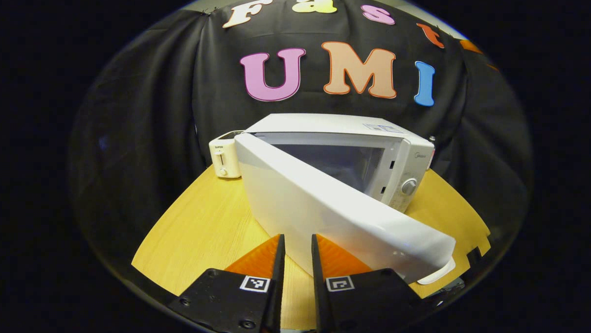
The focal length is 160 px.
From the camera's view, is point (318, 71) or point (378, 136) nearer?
point (378, 136)

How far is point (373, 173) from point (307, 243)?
25.1 cm

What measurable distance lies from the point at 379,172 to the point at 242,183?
43.8cm

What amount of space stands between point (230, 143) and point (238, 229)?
0.32 meters

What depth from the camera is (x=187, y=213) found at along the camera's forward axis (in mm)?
371

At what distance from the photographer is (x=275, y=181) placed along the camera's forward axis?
0.592ft

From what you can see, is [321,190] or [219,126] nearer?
[321,190]

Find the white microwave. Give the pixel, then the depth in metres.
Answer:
(338, 131), 0.271 metres

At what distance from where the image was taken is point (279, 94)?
61.4 centimetres

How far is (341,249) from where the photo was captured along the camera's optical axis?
0.11 m

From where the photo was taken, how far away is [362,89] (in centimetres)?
55.4

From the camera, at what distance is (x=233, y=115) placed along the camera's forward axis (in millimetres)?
686

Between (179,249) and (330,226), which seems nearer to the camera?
(330,226)

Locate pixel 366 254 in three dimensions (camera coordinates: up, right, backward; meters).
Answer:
(-0.084, 0.058, -0.101)

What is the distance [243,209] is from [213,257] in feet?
0.60

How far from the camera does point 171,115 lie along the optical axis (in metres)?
0.53

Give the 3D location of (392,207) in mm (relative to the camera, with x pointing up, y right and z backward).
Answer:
(-115, 240, -323)

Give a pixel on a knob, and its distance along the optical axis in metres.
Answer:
[408,186], 0.278 metres

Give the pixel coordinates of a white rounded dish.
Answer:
(439,275)

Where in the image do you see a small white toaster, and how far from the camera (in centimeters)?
[224,156], 51.3 centimeters

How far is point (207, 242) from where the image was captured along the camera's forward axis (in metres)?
0.29
